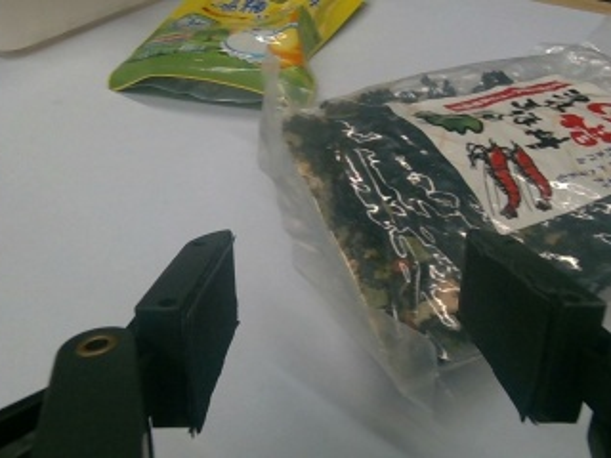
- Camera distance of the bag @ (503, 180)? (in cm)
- Roughly 17.0 cm.
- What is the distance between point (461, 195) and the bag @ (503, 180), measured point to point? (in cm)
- Roughly 2.1 cm.
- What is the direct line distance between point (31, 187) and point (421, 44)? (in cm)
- Roughly 28.1 cm.
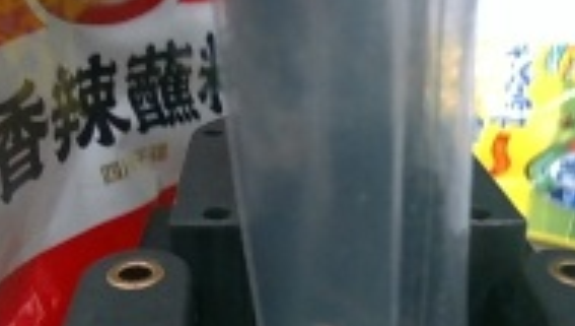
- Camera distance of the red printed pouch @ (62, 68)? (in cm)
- Roughly 16.6 cm.
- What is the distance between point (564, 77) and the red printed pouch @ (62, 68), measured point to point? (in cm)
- Roughly 23.8 cm.
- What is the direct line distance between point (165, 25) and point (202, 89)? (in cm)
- Roughly 2.5 cm.
